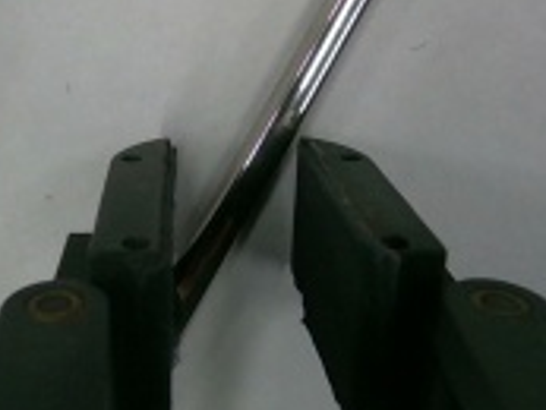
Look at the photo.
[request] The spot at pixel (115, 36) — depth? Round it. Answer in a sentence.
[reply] The camera's distance to the spot at pixel (115, 36) comes out to 10 centimetres.
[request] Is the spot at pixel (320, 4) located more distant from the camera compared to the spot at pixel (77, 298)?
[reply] Yes.
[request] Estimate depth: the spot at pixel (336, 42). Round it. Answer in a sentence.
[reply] The camera's distance to the spot at pixel (336, 42) comes out to 10 centimetres.
